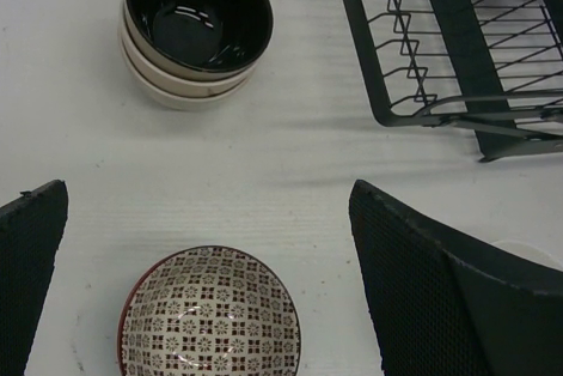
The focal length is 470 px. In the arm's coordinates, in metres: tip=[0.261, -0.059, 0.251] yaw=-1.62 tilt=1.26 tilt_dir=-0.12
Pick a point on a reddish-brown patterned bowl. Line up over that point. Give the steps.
Reddish-brown patterned bowl: at (209, 332)
Spot straight below the gripper: (155, 278)
Error right in the picture ≈ 0.046 m
Error up in the picture ≈ -0.032 m
Picture right, in the arm's axes = (cos(yaw), sin(yaw)) = (cos(-1.62), sin(-1.62)) = (-0.049, -0.999)
Picture up, in the arm's axes = (-sin(yaw), cos(yaw)) = (0.999, -0.049)
Move = error right × picture right + error up × picture up = 0.046 × (-0.049, -0.999) + (-0.032) × (0.999, -0.049) = (-0.034, -0.044) m
Goal = tip + move = (0.261, -0.059) + (-0.034, -0.044) = (0.227, -0.103) m
Distance to move = √((-0.034)² + (-0.044)²) = 0.056 m
Lined up to begin with (within 0.02 m)? 0.056 ≥ 0.02, so no
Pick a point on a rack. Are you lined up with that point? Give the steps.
Rack: at (458, 50)
Spot straight below the gripper: (155, 278)
Error right in the picture ≈ 0.297 m
Error up in the picture ≈ 0.233 m
Picture right, in the arm's axes = (cos(yaw), sin(yaw)) = (cos(-1.62), sin(-1.62)) = (-0.049, -0.999)
Picture up, in the arm's axes = (-sin(yaw), cos(yaw)) = (0.999, -0.049)
Move = error right × picture right + error up × picture up = 0.297 × (-0.049, -0.999) + 0.233 × (0.999, -0.049) = (0.218, -0.308) m
Goal = tip + move = (0.261, -0.059) + (0.218, -0.308) = (0.479, -0.367) m
Distance to move = √(0.218² + (-0.308)²) = 0.377 m
Lined up (within 0.02 m)? 0.377 ≥ 0.02, so no
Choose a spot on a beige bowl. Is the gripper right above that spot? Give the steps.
Beige bowl: at (171, 101)
Spot straight below the gripper: (155, 278)
Error right in the picture ≈ 0.006 m
Error up in the picture ≈ 0.137 m
Picture right, in the arm's axes = (cos(yaw), sin(yaw)) = (cos(-1.62), sin(-1.62)) = (-0.049, -0.999)
Picture up, in the arm's axes = (-sin(yaw), cos(yaw)) = (0.999, -0.049)
Move = error right × picture right + error up × picture up = 0.006 × (-0.049, -0.999) + 0.137 × (0.999, -0.049) = (0.137, -0.013) m
Goal = tip + move = (0.261, -0.059) + (0.137, -0.013) = (0.398, -0.072) m
Distance to move = √(0.137² + (-0.013)²) = 0.138 m
Lined up (within 0.02 m)? 0.138 ≥ 0.02, so no
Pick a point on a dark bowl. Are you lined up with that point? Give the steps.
Dark bowl: at (199, 8)
Spot straight below the gripper: (155, 278)
Error right in the picture ≈ 0.023 m
Error up in the picture ≈ 0.215 m
Picture right, in the arm's axes = (cos(yaw), sin(yaw)) = (cos(-1.62), sin(-1.62)) = (-0.049, -0.999)
Picture up, in the arm's axes = (-sin(yaw), cos(yaw)) = (0.999, -0.049)
Move = error right × picture right + error up × picture up = 0.023 × (-0.049, -0.999) + 0.215 × (0.999, -0.049) = (0.214, -0.034) m
Goal = tip + move = (0.261, -0.059) + (0.214, -0.034) = (0.475, -0.093) m
Distance to move = √(0.214² + (-0.034)²) = 0.217 m
Lined up (within 0.02 m)? 0.217 ≥ 0.02, so no
